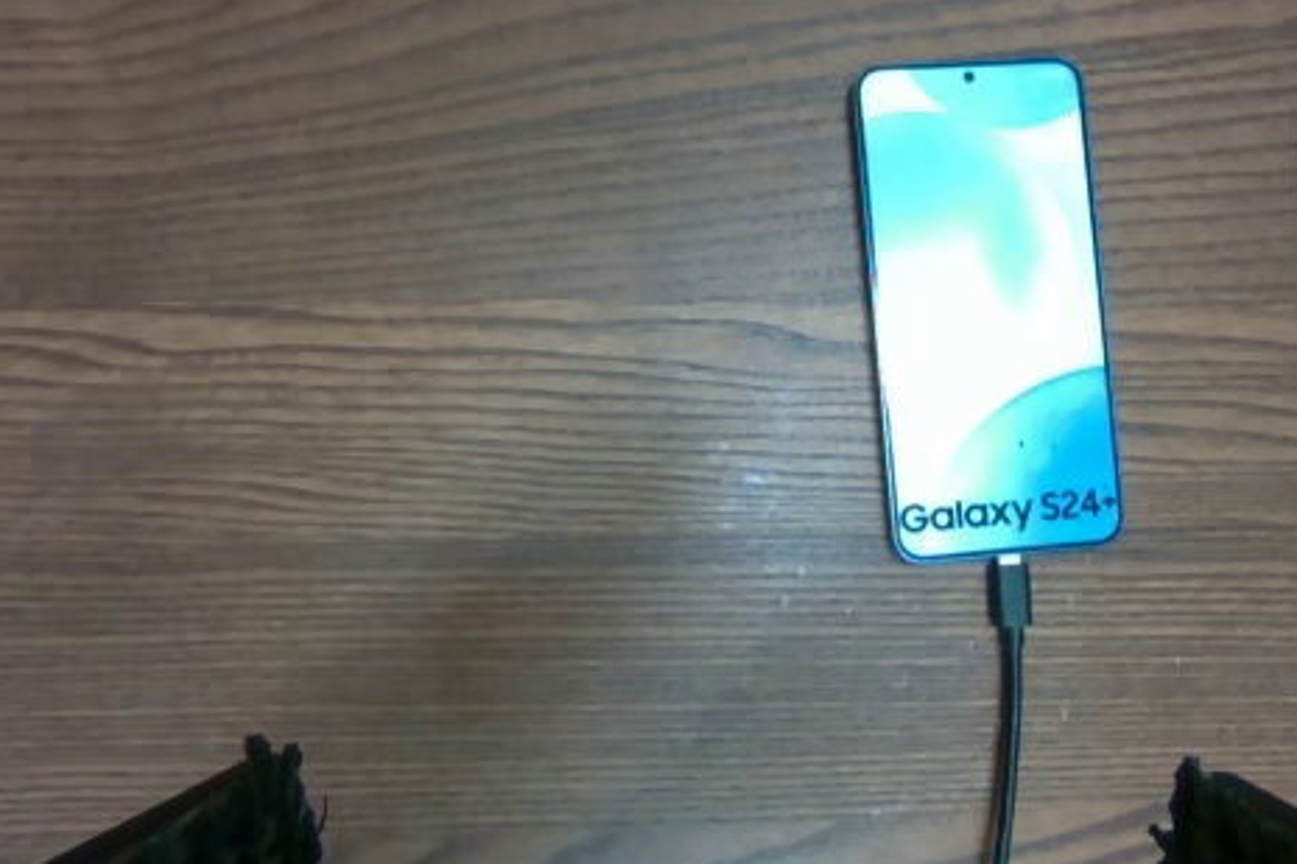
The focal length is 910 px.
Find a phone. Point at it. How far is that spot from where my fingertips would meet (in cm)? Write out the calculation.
Where the fingertips would meet: pixel (738, 809), depth ≈ 9.5 cm
Phone: pixel (974, 135), depth ≈ 28.9 cm
Forward = object depth - fingertip depth = 28.9 - 9.5 = 19.4 cm
Right of the fingertips ≈ 7.3 cm
Down from the fingertips ≈ -14.6 cm
Straight-line distance = √(forward² + right² + down²) = √(19.4² + 7.3² + (-14.6)²) = 25.4 cm
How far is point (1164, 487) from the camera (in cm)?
30.0
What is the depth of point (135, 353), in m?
0.274
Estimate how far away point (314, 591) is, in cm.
27.7
